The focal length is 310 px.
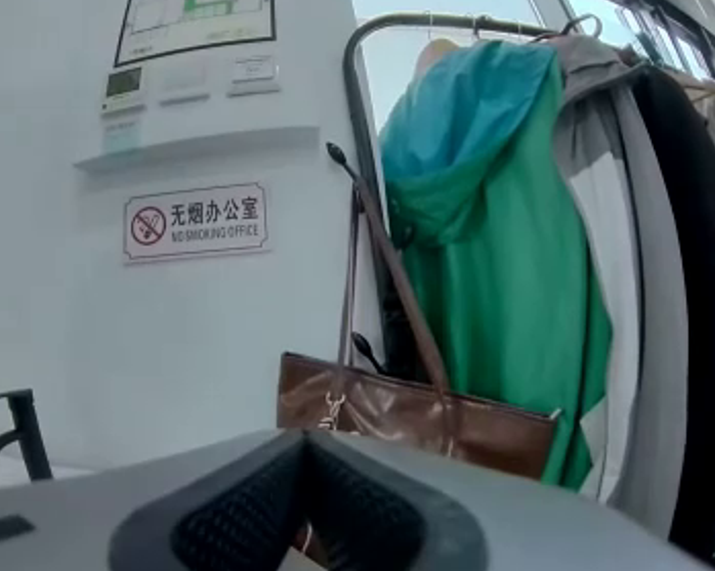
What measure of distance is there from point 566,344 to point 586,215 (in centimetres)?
12.9

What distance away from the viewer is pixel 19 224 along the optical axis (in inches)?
14.64

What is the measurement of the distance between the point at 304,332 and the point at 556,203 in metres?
0.368

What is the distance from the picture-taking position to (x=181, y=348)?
1.428ft

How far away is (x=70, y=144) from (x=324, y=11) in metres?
0.533

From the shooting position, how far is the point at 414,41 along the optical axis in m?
0.472

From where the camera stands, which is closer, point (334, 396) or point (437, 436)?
point (437, 436)

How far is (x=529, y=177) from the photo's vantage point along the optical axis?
0.337m

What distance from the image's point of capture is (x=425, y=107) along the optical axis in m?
0.418

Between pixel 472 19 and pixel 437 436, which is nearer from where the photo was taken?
pixel 437 436

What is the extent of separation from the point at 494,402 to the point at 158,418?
1.637 ft

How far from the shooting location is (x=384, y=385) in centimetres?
38.5

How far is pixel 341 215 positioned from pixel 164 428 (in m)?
0.458

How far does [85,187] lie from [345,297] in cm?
49.9

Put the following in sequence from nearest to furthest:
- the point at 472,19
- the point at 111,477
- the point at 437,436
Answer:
the point at 111,477 → the point at 437,436 → the point at 472,19

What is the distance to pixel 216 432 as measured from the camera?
0.442 metres

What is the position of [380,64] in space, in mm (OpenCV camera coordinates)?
(52, -385, 476)

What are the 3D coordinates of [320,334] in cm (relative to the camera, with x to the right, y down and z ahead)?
(-5.5, 7.5, 46.3)

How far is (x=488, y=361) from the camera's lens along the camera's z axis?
401 mm

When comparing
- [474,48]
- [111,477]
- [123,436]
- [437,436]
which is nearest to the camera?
[111,477]

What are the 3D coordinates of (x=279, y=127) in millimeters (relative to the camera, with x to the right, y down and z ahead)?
(-111, -238, 420)

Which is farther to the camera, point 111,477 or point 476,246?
point 476,246

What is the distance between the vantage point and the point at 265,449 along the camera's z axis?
8.7 centimetres
